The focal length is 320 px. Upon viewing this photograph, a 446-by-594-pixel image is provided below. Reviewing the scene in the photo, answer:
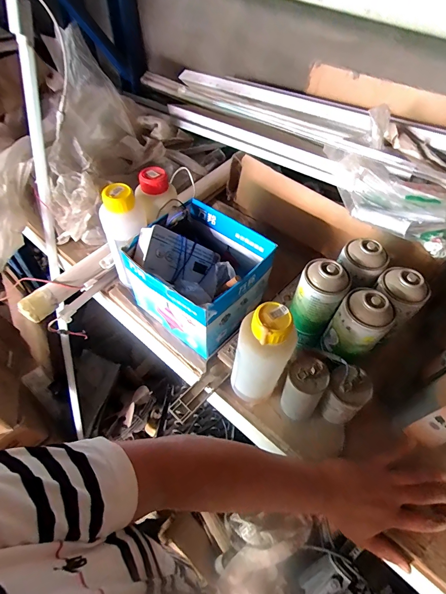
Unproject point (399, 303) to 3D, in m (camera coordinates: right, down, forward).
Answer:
(0.230, 0.008, 0.414)

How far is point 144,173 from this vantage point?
1.585 feet

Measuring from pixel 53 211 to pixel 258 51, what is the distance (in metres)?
0.70

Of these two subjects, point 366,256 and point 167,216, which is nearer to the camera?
point 366,256

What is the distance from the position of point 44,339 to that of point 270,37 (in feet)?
4.71

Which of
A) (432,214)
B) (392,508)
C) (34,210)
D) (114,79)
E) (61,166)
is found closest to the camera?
(392,508)

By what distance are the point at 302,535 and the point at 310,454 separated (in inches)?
30.37

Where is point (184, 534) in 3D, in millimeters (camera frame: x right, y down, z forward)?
(-138, 849, 1131)

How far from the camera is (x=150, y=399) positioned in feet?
3.85

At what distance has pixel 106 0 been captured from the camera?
880 millimetres

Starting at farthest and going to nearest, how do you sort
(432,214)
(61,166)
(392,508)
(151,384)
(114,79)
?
(151,384) → (114,79) → (61,166) → (432,214) → (392,508)

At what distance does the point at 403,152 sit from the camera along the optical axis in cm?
49.3

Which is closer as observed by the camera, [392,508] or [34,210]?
[392,508]

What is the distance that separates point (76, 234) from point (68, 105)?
0.21 meters

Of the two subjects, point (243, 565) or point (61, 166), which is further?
point (243, 565)

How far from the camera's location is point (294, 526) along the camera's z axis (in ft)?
3.30

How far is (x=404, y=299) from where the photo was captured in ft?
1.34

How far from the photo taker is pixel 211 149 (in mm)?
764

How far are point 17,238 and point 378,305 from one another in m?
0.60

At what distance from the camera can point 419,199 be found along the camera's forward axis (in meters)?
0.47

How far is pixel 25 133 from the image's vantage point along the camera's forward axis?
0.55m

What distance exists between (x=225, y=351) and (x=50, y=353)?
1.31 m

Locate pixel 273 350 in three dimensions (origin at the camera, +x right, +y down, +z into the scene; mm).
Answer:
(56, 60, 350)
